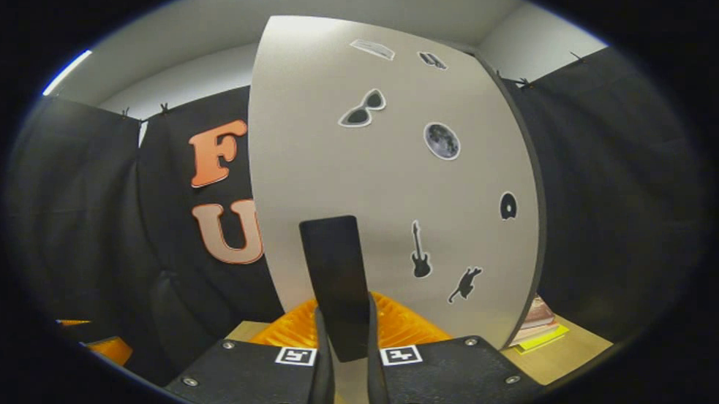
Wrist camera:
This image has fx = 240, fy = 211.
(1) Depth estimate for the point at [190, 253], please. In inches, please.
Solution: 19.7
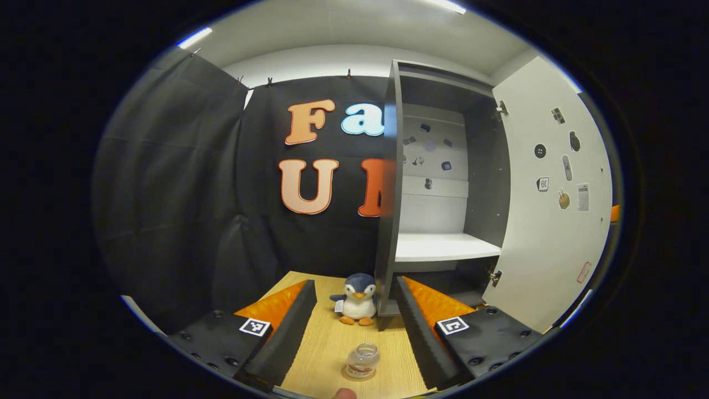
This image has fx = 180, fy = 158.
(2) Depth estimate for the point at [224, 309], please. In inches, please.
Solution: 23.8
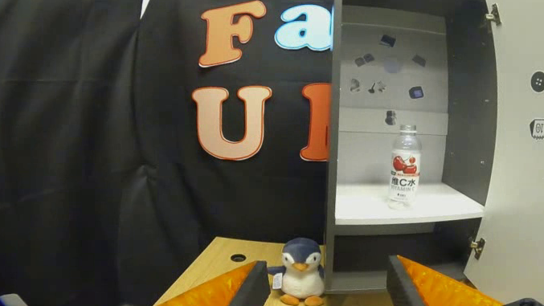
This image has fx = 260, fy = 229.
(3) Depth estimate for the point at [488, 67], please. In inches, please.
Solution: 15.5
